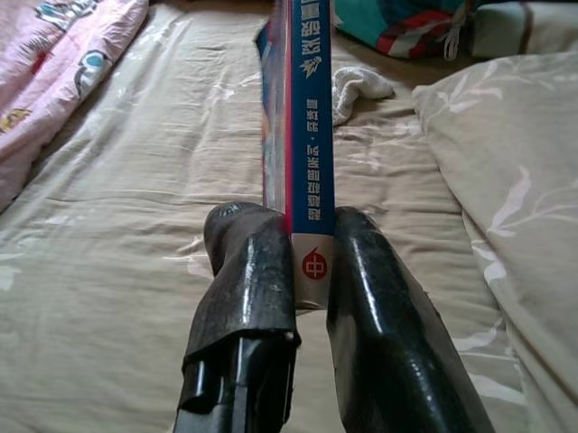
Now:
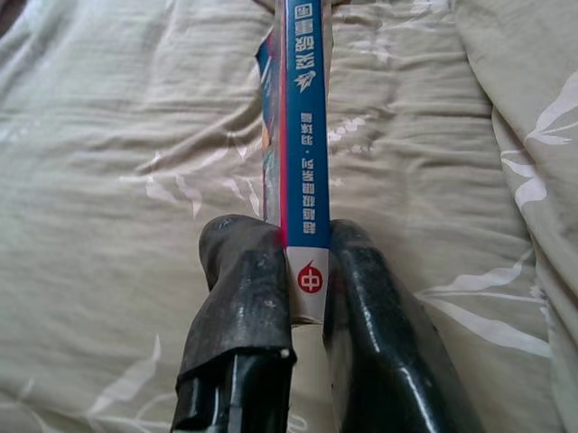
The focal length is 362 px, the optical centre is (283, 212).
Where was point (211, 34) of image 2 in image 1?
[239, 144]
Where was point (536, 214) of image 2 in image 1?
[500, 288]
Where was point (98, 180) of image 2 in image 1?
[145, 259]
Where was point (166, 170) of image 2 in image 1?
[203, 251]
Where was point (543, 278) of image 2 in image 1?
[512, 339]
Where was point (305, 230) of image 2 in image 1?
moved
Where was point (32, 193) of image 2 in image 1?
[87, 269]
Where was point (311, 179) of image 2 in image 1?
moved
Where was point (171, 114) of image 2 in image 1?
[206, 206]
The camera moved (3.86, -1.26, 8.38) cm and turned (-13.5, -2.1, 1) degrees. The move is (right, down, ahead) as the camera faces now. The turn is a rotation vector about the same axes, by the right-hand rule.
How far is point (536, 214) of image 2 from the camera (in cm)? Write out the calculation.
Same point in image 1: (500, 288)
Lens distortion: small
Corrected for the turn = (500, 288) rotated by (13.5, 2.1, -1) degrees = (514, 198)
Shift in x = 514 − 536 = -22 px
Pixels from centre = 514 − 283 = 231 px
Depth = (focal length × move right − pixels from centre × move ahead) ÷ shift = (362 × 3.86 − 231 × 8.38) ÷ (-22) = (1397.32 − 1935.78) ÷ (-22) = -538.46 ÷ (-22) = 24.5 cm
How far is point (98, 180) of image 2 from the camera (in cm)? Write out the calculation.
Same point in image 1: (145, 259)
Lens distortion: small
Corrected for the turn = (145, 259) rotated by (13.5, 2.1, -1) degrees = (161, 175)
Shift in x = 161 − 98 = 63 px
Pixels from centre = 161 − 283 = -122 px
Depth = (focal length × move right − pixels from centre × move ahead) ÷ shift = (362 × 3.86 − (-122) × 8.38) ÷ 63 = (1397.32 − (-1022.36)) ÷ 63 = 2419.68 ÷ 63 = 38.4 cm
